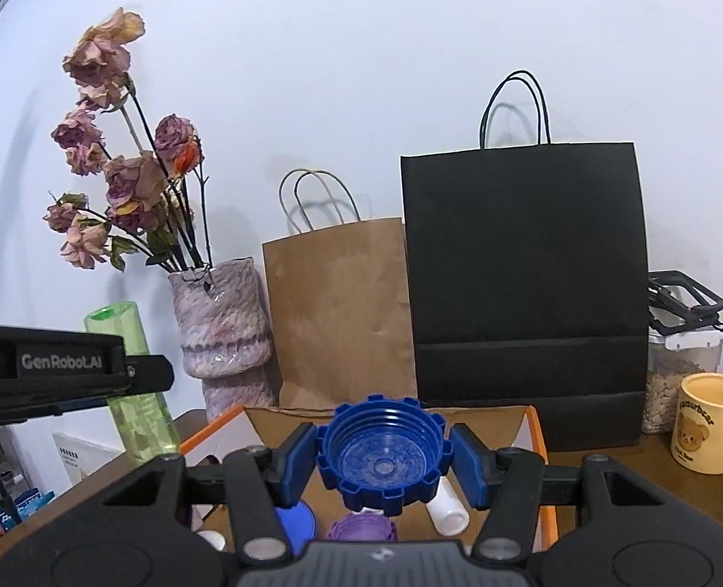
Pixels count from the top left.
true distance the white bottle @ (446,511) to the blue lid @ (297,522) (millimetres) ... 120
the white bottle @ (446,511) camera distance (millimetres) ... 275
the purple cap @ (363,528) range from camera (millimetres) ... 275
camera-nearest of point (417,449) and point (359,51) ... point (417,449)
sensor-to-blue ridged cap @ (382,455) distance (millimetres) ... 135
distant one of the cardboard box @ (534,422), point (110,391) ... cardboard box @ (534,422)
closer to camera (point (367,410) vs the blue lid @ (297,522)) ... point (367,410)
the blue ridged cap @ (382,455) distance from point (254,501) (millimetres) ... 73
